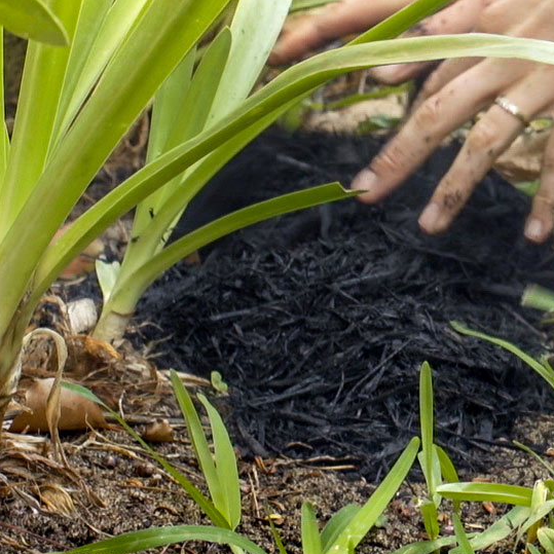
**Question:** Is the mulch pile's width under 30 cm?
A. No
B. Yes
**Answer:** B.

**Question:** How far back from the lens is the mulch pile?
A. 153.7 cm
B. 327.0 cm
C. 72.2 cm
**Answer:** C.

